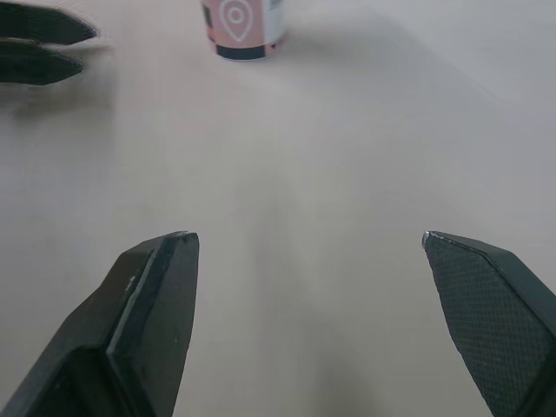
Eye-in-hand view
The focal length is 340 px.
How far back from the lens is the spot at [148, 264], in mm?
69
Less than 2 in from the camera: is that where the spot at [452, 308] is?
no
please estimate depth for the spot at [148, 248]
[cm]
7.5
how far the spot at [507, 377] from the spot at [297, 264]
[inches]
4.1
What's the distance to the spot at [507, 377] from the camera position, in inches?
2.6
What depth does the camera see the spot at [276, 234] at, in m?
0.177
